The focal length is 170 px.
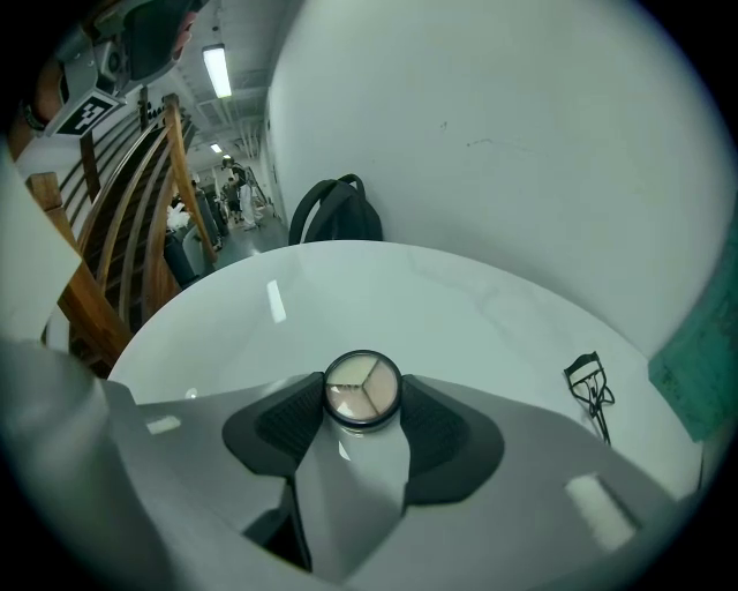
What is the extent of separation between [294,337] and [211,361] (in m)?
0.089

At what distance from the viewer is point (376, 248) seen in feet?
0.943

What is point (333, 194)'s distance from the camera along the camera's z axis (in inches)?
17.24

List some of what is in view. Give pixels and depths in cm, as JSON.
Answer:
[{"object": "table", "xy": [484, 311], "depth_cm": 16.7}, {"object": "compact", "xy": [363, 387], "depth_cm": 9.1}]

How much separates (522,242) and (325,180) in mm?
561

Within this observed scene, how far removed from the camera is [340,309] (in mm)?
178

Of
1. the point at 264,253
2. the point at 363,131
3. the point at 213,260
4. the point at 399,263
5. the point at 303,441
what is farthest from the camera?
the point at 213,260

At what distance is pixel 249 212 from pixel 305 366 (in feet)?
11.950

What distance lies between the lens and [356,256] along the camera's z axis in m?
0.268

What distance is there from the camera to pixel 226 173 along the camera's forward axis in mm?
2470

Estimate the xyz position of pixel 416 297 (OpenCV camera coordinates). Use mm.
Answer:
(55, 7, 190)

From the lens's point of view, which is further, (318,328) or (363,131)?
(363,131)

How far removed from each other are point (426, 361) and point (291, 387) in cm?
10.0

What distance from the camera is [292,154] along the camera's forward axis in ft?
3.749

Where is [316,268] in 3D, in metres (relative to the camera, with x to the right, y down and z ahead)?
(-0.073, -0.032, 0.244)

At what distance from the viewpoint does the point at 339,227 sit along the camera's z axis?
48.6 cm

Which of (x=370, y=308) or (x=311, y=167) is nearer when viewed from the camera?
(x=370, y=308)

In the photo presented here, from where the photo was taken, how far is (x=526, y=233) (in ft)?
0.679
